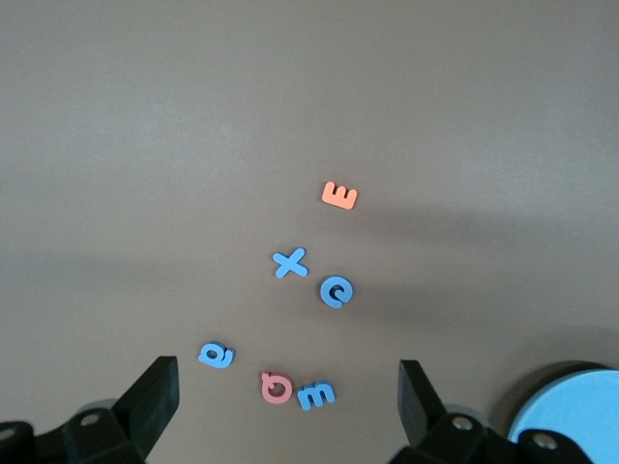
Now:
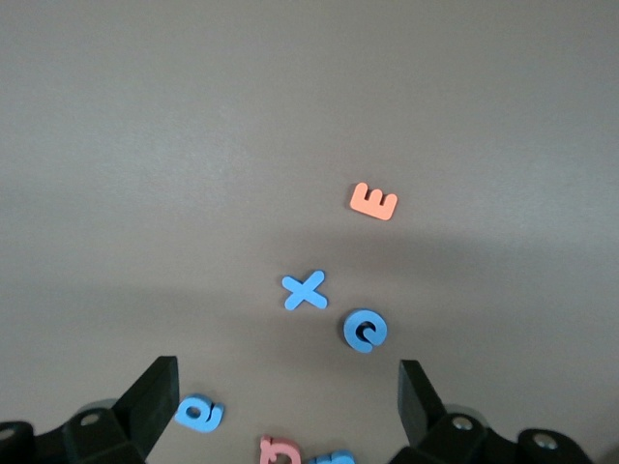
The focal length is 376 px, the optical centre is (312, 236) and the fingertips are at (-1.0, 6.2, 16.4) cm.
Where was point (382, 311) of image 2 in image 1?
[349, 277]
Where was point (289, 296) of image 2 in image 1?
[279, 267]
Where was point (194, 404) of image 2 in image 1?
[212, 348]
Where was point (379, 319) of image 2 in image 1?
[346, 283]
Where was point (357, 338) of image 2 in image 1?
[330, 297]
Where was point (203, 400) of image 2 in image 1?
[218, 345]
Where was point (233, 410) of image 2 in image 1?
[241, 352]
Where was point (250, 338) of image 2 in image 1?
[250, 299]
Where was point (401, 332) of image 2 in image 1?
[364, 292]
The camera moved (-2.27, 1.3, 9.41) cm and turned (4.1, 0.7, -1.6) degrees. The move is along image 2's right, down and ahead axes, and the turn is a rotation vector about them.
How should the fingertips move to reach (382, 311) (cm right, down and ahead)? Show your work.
In image 1: (349, 277)
Lens distortion: small
With the camera's turn undone = (349, 277) rotated by (-4.1, -0.7, 1.6) degrees = (343, 305)
Parallax in x = 343 − 382 = -39 px
Pixels from centre = 343 − 312 = 31 px
Depth = (focal length × move right − pixels from centre × move ahead) ÷ parallax = (376 × (-2.27) − 31 × 9.41) ÷ (-39) = (-853.52 − 291.71) ÷ (-39) = -1145.23 ÷ (-39) = 29.4 cm
Right of the camera = (x − centre x) × depth ÷ focal length = (382 − 312) × 29.4 ÷ 376 = 5.5 cm
Down from the camera = (y − centre y) × depth ÷ focal length = (311 − 236) × 29.4 ÷ 376 = 5.9 cm
Offset = (right, down, depth) − fingertips = (5.5, 5.9, 29.4) − (-1.0, 6.2, 16.4) = (6.5, -0.3, 13.0) cm
Between the fingers? no
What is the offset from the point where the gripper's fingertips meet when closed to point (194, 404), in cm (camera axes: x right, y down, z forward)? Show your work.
In image 1: (212, 348)
Lens distortion: small
With the camera's turn undone = (212, 348) rotated by (-4.1, -0.7, 1.6) degrees = (201, 375)
Parallax in y = 375 − 404 = -29 px
Pixels from centre = 375 − 236 = 139 px
Depth = (focal length × move down − pixels from centre × move ahead) ÷ parallax = (376 × 1.3 − 139 × 9.41) ÷ (-29) = (488.8 − 1307.99) ÷ (-29) = -819.19 ÷ (-29) = 28.2 cm
Right of the camera ≈ -8.9 cm
Down from the camera ≈ 12.8 cm
Offset = (right, down, depth) − fingertips = (-8.9, 12.8, 28.2) − (-1.0, 6.2, 16.4) = (-7.9, 6.6, 11.8) cm
Between the fingers? no
